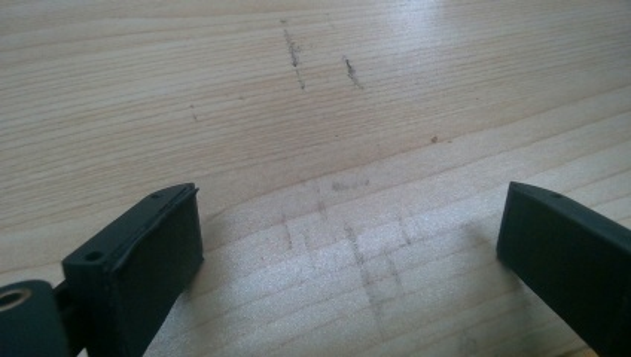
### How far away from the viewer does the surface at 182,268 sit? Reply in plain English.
Measured from the camera, the surface at 182,268 is 7.7 cm away.

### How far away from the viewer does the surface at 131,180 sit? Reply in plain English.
Measured from the camera, the surface at 131,180 is 11.1 cm away.

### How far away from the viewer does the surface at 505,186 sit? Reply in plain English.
Measured from the camera, the surface at 505,186 is 10.9 cm away.

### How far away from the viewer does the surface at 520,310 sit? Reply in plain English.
Measured from the camera, the surface at 520,310 is 9.2 cm away.

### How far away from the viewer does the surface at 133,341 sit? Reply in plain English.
Measured from the camera, the surface at 133,341 is 5.9 cm away.

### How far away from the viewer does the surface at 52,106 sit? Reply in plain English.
Measured from the camera, the surface at 52,106 is 12.5 cm away.

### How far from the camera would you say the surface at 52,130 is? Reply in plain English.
The camera depth at the surface at 52,130 is 12.0 cm.

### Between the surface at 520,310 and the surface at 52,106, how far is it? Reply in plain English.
Going straight from the surface at 52,106 to the surface at 520,310 covers 17.8 cm.

